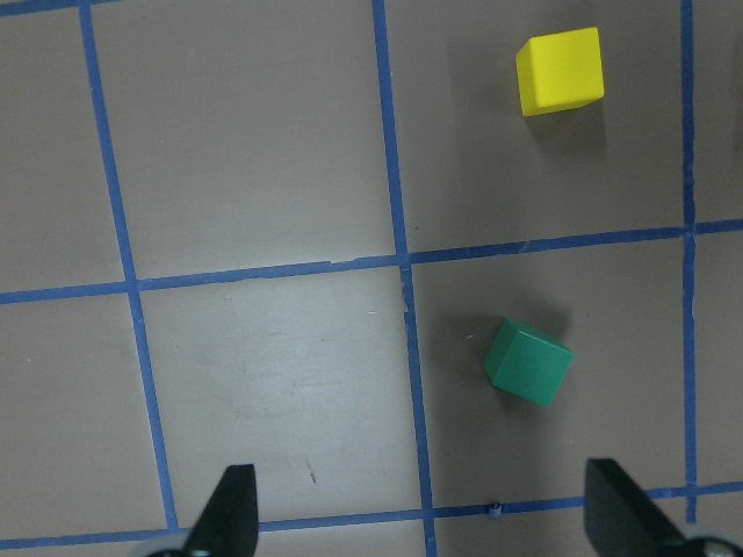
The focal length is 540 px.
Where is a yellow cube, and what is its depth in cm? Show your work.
Position in the image: (558, 66)
Edge pixels: (517, 78), (600, 65)
Apparent size = √((600 - 517)² + (78 - 65)²) = 84 px
Physical size ≈ 6.0 cm
Distance from the camera = focal length × physical size / apparent size = 540 × 6.0 / 84 = 38.6 cm
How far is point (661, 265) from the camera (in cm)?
45.7
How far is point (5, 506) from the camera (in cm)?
50.9
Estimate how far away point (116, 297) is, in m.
0.47
